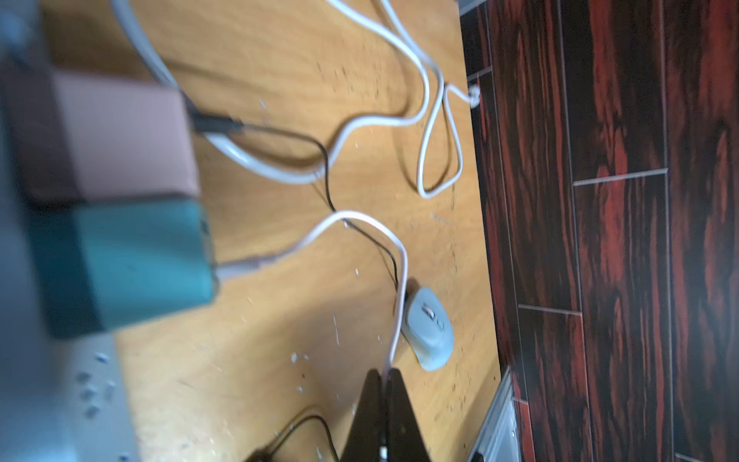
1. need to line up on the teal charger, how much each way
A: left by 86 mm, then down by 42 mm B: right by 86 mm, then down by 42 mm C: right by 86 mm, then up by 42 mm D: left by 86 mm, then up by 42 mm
D: left by 86 mm, then up by 42 mm
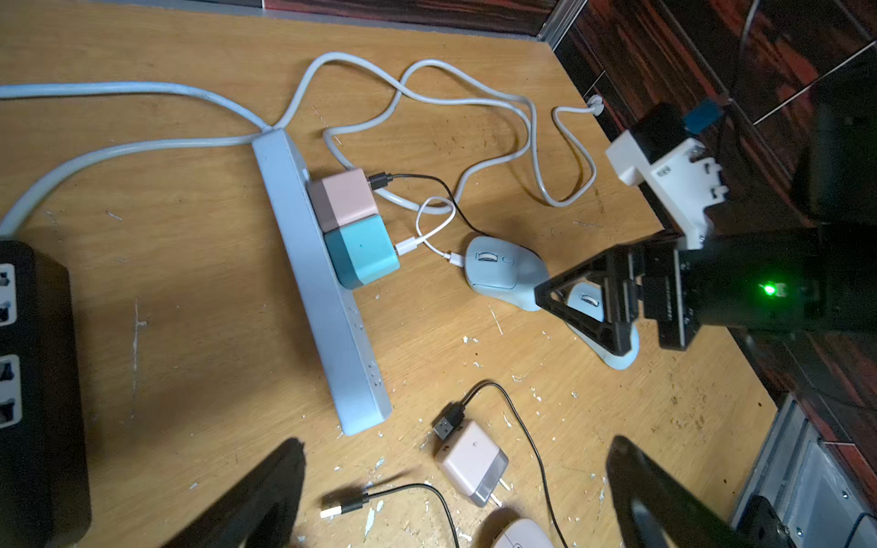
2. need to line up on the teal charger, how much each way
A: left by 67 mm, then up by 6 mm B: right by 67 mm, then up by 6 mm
A: left by 67 mm, then up by 6 mm
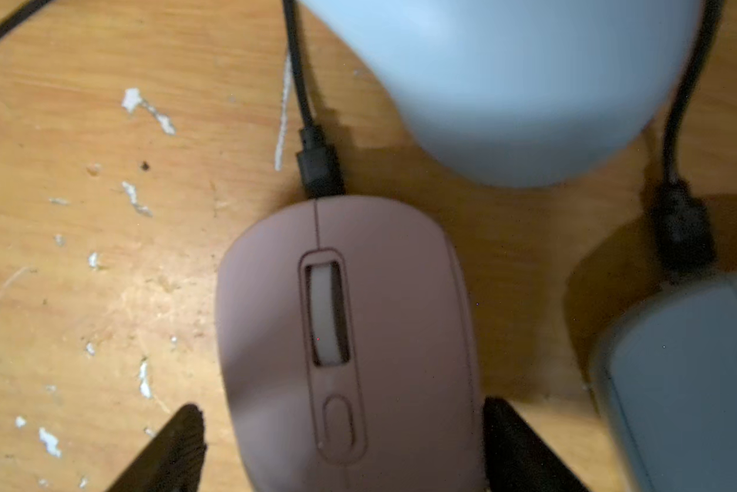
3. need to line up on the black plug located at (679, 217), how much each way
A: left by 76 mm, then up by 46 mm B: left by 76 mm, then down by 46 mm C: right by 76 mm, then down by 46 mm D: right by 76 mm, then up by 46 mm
D: right by 76 mm, then up by 46 mm
